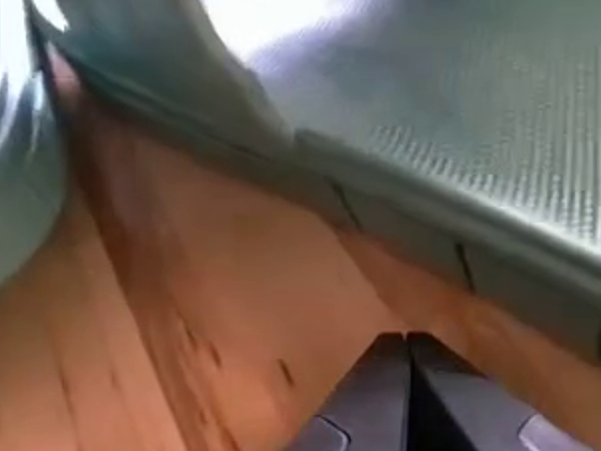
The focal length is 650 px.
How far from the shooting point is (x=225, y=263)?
139 millimetres

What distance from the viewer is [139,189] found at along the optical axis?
16.0cm

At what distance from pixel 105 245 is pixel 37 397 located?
3.7 cm

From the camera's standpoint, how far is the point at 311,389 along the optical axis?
0.115m

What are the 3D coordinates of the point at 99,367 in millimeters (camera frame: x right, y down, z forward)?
(-40, 28, 131)

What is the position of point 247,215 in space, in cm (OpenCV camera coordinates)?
(-1.1, -0.2, 14.6)

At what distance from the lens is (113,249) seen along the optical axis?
15.0cm

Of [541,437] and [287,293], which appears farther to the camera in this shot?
[287,293]

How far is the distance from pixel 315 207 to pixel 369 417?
0.072m

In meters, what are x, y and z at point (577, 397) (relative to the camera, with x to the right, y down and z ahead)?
(0.045, 0.028, 0.101)

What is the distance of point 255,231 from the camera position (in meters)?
0.142

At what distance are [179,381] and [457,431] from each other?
6.8 centimetres

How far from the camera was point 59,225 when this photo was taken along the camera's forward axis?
0.160m

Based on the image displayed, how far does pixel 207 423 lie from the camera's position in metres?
0.117

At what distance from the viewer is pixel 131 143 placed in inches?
6.77

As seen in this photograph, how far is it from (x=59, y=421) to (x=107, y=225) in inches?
1.90

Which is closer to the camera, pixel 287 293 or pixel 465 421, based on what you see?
pixel 465 421

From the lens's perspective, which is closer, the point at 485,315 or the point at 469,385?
the point at 469,385

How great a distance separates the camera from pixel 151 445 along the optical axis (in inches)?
4.61
